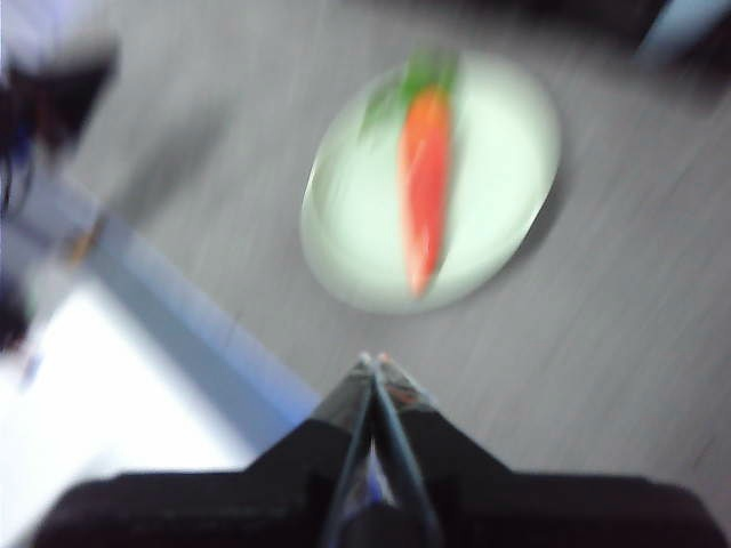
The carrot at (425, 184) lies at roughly 402 millimetres from the camera.
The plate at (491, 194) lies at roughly 417 millimetres from the camera.
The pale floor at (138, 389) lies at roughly 425 millimetres from the camera.
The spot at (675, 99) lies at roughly 410 millimetres from the camera.
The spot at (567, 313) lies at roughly 359 millimetres from the camera.
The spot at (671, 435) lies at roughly 308 millimetres from the camera.
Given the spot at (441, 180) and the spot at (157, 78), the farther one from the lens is the spot at (157, 78).
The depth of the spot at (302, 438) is 89 millimetres.
